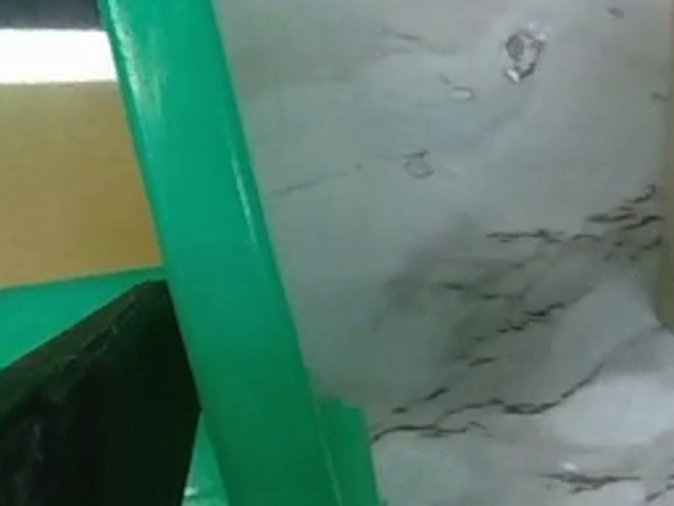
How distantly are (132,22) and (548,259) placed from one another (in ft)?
0.332

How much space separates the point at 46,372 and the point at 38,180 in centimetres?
7.7

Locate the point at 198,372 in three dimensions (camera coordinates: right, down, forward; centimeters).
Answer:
(-1.3, 1.1, 11.5)

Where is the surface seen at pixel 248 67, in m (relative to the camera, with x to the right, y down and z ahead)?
(-0.014, -0.030, 0.188)

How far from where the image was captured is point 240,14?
18.7 cm

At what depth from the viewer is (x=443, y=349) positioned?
0.194 metres

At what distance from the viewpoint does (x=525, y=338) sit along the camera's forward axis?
0.637 ft

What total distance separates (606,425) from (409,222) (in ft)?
0.162

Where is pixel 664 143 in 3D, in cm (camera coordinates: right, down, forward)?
(5.6, -1.9, 19.0)

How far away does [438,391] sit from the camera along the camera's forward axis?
0.195 m

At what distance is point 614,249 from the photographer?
7.56 inches

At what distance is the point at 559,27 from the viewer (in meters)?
0.187

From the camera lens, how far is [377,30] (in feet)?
0.615

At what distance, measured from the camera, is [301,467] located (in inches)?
4.56

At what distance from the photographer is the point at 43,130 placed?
7.26 inches

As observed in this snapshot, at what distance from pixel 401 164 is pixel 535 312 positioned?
1.34 inches
